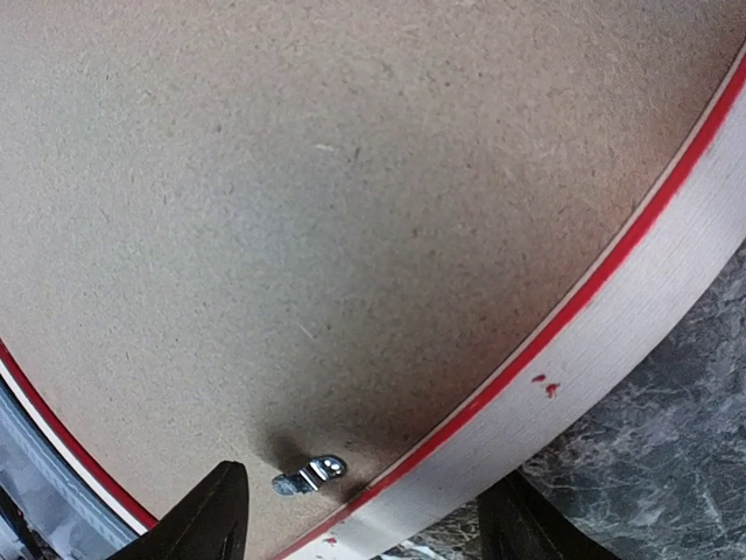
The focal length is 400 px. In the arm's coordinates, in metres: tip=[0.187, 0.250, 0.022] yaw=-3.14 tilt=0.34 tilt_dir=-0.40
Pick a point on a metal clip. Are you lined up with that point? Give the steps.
Metal clip: at (309, 475)
Going straight down, the gripper lands at: (364, 483)
Offset right in the picture: about -0.015 m
Offset up in the picture: about -0.001 m
Picture right, in the arm's axes = (cos(yaw), sin(yaw)) = (cos(-3.14), sin(-3.14)) = (-1.000, -0.002)
Picture up, in the arm's axes = (-sin(yaw), cos(yaw)) = (0.002, -1.000)
Move = offset right * picture right + offset up * picture up = -0.015 * (-1.000, -0.002) + (-0.001) * (0.002, -1.000) = (0.015, 0.001) m
New position = tip + move = (0.187, 0.250) + (0.015, 0.001) = (0.202, 0.251) m
Length of the move = sqrt(0.015^2 + 0.001^2) = 0.015 m
Lined up (within 0.02 m)? 0.015 < 0.02, so yes
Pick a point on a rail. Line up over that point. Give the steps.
Rail: at (618, 315)
Going straight down, the gripper lands at: (364, 483)
Offset right in the picture: about 0.046 m
Offset up in the picture: about 0.057 m
Picture right, in the arm's axes = (cos(yaw), sin(yaw)) = (cos(-3.14), sin(-3.14)) = (-1.000, -0.002)
Picture up, in the arm's axes = (-sin(yaw), cos(yaw)) = (0.002, -1.000)
Move = offset right * picture right + offset up * picture up = 0.046 * (-1.000, -0.002) + 0.057 * (0.002, -1.000) = (-0.046, -0.057) m
New position = tip + move = (0.187, 0.250) + (-0.046, -0.057) = (0.141, 0.193) m
Length of the move = sqrt((-0.046)^2 + (-0.057)^2) = 0.073 m
Lined up before moving (within 0.02 m)? 0.073 >= 0.02, so no
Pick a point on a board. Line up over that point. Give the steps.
Board: at (291, 210)
Going straight down, the gripper lands at: (364, 483)
Offset right in the picture: about -0.014 m
Offset up in the picture: about 0.068 m
Picture right, in the arm's axes = (cos(yaw), sin(yaw)) = (cos(-3.14), sin(-3.14)) = (-1.000, -0.002)
Picture up, in the arm's axes = (-sin(yaw), cos(yaw)) = (0.002, -1.000)
Move = offset right * picture right + offset up * picture up = -0.014 * (-1.000, -0.002) + 0.068 * (0.002, -1.000) = (0.014, -0.068) m
New position = tip + move = (0.187, 0.250) + (0.014, -0.068) = (0.201, 0.182) m
Length of the move = sqrt(0.014^2 + (-0.068)^2) = 0.069 m
Lined up before moving (within 0.02 m)? 0.069 >= 0.02, so no
